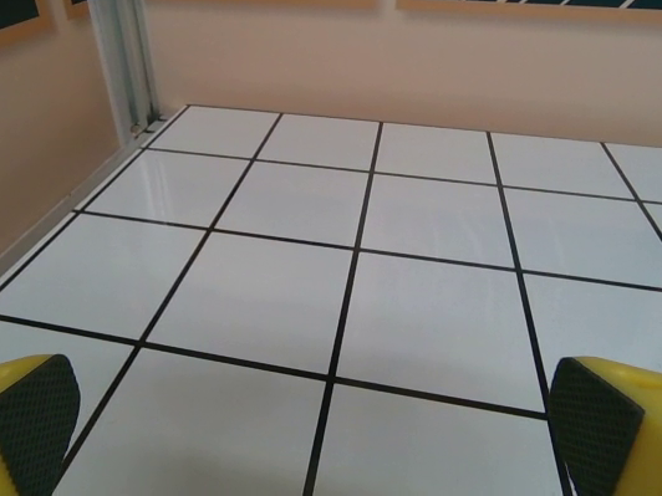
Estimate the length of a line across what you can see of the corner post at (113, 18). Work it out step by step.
Physical size ~ 5.1 cm
Opposite edges: (92, 23), (143, 12)
Apparent size = sqrt((143 - 92)**2 + (23 - 12)**2) = 52 px
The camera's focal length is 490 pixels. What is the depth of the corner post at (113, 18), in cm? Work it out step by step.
Distance from the camera = focal length * physical size / apparent size = 490 * 5.1 / 52 = 48.1 cm
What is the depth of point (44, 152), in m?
0.406
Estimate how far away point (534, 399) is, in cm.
22.5
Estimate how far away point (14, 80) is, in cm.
37.3
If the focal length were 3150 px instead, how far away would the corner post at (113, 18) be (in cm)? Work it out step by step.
Distance from the camera = focal length * physical size / apparent size = 3150 * 5.1 / 52 = 308.9 cm
